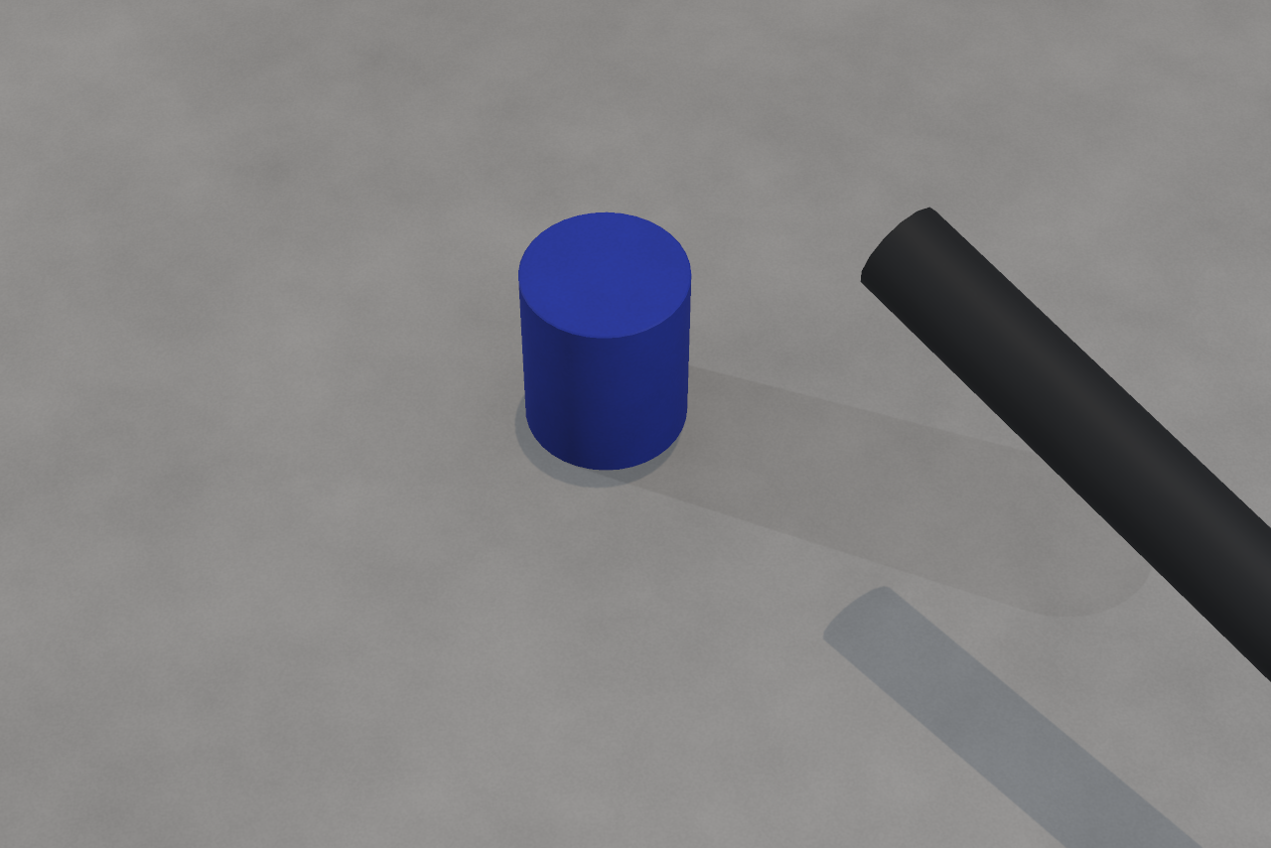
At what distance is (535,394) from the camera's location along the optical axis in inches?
22.94

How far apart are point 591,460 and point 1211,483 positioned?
18.7cm

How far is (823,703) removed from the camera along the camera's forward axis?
1.792 ft

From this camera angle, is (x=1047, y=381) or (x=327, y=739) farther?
(x=327, y=739)

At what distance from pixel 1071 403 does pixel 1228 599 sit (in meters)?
0.049

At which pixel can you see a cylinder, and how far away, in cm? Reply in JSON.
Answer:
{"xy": [605, 340], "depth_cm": 55.2}

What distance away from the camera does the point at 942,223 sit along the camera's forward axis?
0.477 meters

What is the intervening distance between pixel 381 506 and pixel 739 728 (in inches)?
4.40

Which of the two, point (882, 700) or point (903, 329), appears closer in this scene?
point (882, 700)

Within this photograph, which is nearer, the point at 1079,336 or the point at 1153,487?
the point at 1153,487

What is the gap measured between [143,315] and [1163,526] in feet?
0.993

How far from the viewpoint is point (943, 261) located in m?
0.470

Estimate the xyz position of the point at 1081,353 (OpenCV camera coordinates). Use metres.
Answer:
(0.091, -0.014, 0.464)

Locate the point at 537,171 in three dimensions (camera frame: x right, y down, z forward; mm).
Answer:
(-28, -74, 663)

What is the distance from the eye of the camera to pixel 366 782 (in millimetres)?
532

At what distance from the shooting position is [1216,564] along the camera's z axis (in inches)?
17.44

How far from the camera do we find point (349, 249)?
642 millimetres

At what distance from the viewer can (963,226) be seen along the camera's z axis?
0.649 meters
